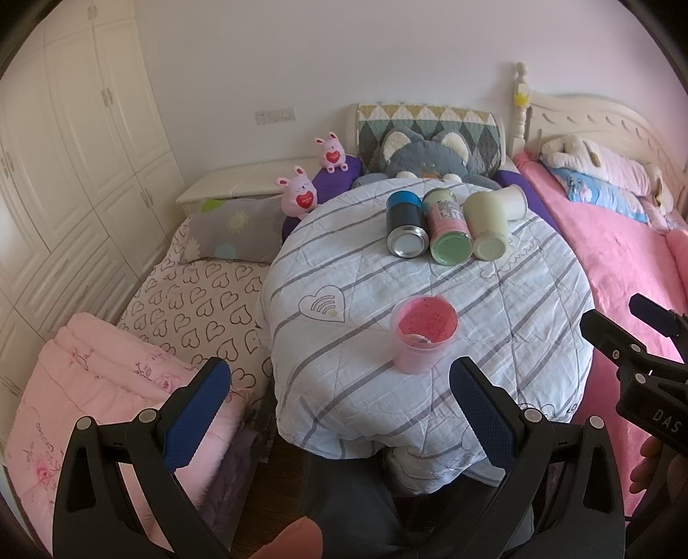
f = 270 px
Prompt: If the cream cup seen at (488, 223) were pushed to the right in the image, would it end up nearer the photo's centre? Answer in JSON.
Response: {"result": "no"}

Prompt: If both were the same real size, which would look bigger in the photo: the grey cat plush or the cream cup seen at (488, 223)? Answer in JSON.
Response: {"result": "the cream cup"}

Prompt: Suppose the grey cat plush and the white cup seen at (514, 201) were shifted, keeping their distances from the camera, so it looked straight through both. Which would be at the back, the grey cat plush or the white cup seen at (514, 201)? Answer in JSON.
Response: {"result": "the grey cat plush"}

